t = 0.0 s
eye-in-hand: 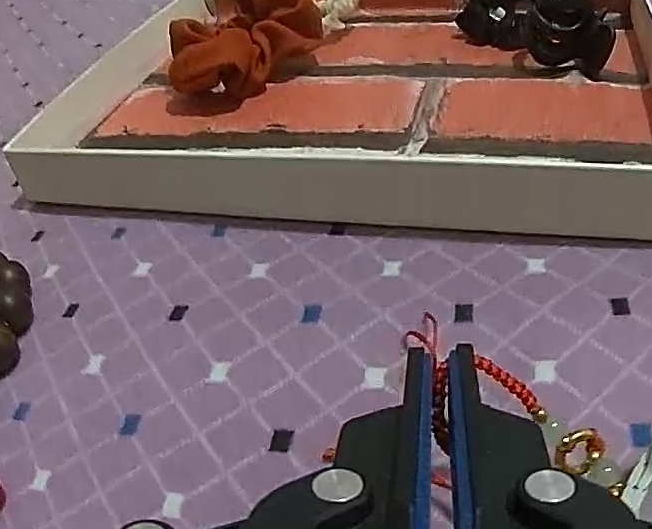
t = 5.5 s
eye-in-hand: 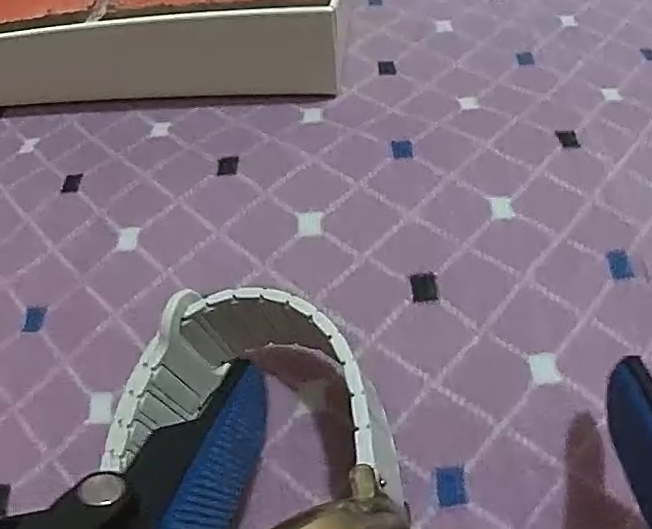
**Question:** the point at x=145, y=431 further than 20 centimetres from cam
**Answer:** no

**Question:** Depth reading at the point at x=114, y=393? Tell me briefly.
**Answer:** It's 14.2 centimetres away.

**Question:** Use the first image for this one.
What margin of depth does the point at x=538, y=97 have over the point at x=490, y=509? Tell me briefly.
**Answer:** My estimate is 22.2 centimetres.

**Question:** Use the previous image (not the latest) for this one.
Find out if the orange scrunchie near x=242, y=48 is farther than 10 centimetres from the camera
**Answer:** yes

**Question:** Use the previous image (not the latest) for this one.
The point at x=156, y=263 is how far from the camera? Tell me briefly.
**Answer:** 25.6 centimetres from the camera.

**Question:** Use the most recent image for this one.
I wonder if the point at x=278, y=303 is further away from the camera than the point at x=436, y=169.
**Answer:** no

